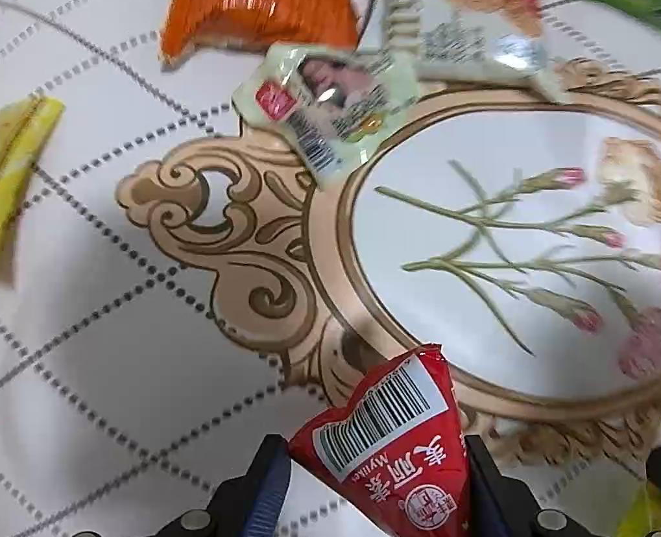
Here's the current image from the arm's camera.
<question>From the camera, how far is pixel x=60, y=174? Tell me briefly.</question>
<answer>It's 11.7 cm away.</answer>
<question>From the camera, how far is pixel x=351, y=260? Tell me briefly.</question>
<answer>It's 13.5 cm away.</answer>
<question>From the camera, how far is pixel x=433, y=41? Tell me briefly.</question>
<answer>It's 14.3 cm away.</answer>
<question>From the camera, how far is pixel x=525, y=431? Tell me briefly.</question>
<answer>It's 12.7 cm away.</answer>
